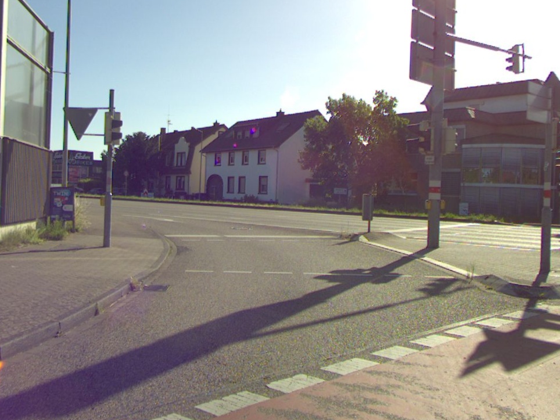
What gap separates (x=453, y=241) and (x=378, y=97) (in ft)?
132

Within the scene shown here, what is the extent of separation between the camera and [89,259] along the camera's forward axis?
10.2m

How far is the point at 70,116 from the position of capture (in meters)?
12.6

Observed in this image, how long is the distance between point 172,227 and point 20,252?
8497mm

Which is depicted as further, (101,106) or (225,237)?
(225,237)

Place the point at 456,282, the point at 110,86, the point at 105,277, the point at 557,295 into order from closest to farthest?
1. the point at 105,277
2. the point at 557,295
3. the point at 456,282
4. the point at 110,86

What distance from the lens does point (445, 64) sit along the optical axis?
16.1 m

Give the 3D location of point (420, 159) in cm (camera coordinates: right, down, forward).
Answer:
(1282, -462, 5723)

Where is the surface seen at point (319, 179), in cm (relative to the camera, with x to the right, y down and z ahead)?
(392, -309, 6310)

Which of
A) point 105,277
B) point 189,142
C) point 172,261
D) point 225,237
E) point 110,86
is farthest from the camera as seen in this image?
point 189,142

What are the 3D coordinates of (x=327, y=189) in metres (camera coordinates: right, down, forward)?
(4.15, -1.88, 54.72)

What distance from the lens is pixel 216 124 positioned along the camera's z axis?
7842 centimetres

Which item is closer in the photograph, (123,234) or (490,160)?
(123,234)

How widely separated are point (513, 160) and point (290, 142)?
20.8 metres

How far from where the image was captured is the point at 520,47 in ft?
62.9

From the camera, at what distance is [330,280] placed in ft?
31.4

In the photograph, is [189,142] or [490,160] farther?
[189,142]

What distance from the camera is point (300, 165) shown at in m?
63.2

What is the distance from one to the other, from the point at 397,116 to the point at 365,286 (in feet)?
156

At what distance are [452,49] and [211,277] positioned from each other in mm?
10485

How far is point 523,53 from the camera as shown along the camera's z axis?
778 inches

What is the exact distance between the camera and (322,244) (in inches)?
588

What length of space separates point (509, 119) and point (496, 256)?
46897 mm
